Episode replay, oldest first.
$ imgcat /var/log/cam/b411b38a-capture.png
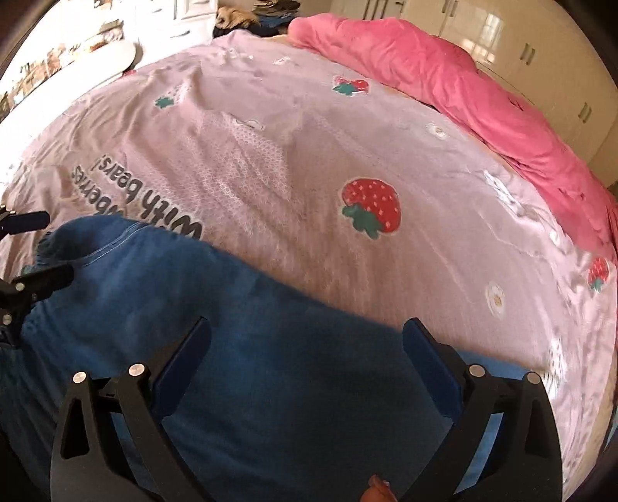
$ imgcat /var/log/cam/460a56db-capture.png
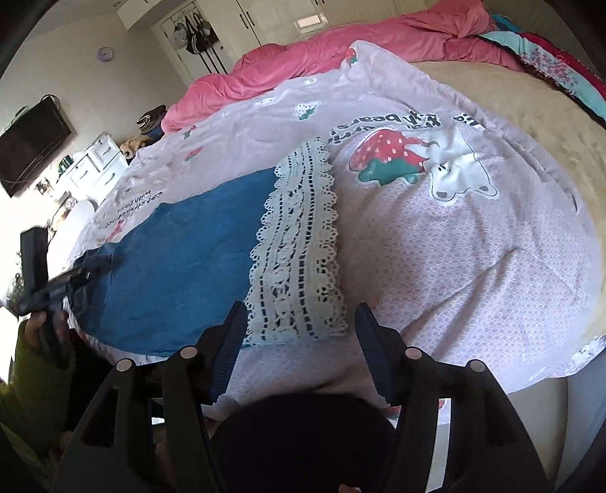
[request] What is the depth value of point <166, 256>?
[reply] ~23.4 cm
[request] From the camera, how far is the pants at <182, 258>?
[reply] ~22.1 cm
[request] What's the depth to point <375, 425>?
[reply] ~10.2 cm
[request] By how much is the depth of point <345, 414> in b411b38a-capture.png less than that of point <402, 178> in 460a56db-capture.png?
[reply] 6.9 cm
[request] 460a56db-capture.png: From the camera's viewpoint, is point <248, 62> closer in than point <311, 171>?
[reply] No
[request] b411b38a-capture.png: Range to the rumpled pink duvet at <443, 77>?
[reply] ~34.1 cm
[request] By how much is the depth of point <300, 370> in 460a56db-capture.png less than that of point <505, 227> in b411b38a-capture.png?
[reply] 8.1 cm
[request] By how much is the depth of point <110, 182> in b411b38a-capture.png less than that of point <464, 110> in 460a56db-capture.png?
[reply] 6.2 cm
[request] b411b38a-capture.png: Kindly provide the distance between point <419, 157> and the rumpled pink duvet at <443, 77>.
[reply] ~32.8 cm
